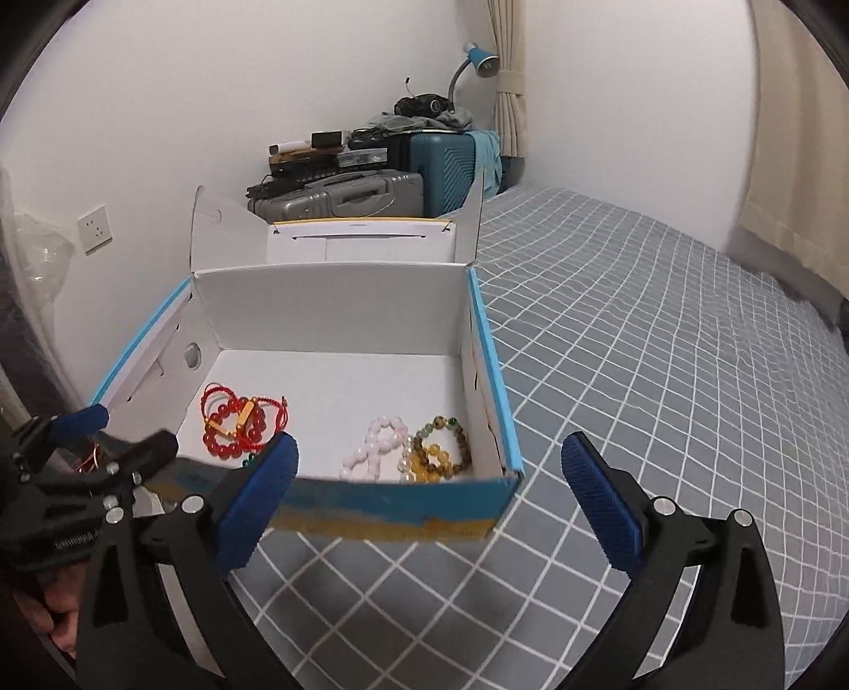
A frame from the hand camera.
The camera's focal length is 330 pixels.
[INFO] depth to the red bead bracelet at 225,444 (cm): 27.4
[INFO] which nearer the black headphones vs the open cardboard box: open cardboard box
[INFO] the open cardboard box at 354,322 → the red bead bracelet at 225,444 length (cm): 19.9
